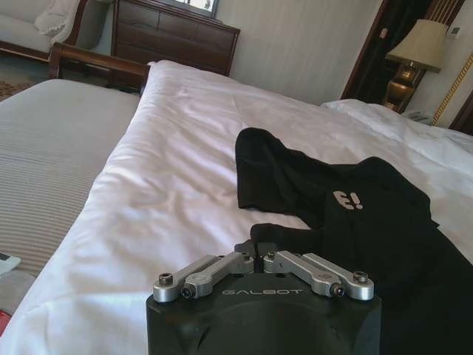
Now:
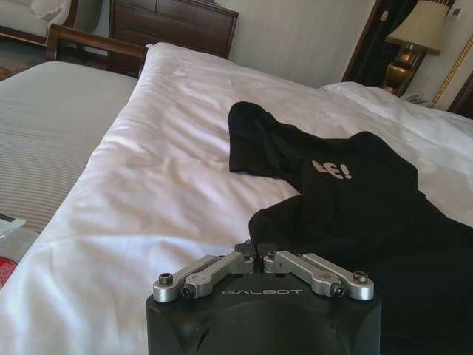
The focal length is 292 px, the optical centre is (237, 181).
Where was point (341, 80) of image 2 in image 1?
[341, 96]
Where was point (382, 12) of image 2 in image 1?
[381, 29]
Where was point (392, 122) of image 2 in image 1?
[397, 142]
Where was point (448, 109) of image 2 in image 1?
[449, 127]
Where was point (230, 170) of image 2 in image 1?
[240, 206]
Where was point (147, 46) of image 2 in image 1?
[149, 64]
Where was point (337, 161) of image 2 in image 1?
[346, 189]
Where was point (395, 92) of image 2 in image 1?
[395, 109]
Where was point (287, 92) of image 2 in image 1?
[291, 112]
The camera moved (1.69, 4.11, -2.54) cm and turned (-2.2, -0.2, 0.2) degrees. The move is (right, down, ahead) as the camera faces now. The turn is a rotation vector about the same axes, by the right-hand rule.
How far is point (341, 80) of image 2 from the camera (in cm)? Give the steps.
Same point in image 1: (341, 96)
Lens distortion: small
With the camera's turn undone = (341, 96) rotated by (2.2, 0.2, -0.2) degrees = (343, 83)
Parallax in y = 83 - 80 = 3 px, too small to triangulate
Depth by eye ≈ 367.5 cm
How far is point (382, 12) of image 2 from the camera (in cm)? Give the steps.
Same point in image 1: (381, 29)
Lens distortion: small
With the camera's turn undone = (381, 29) rotated by (2.2, 0.2, -0.2) degrees = (385, 14)
Parallax in x = 385 - 382 = 3 px, too small to triangulate
Depth by eye ≈ 319.0 cm
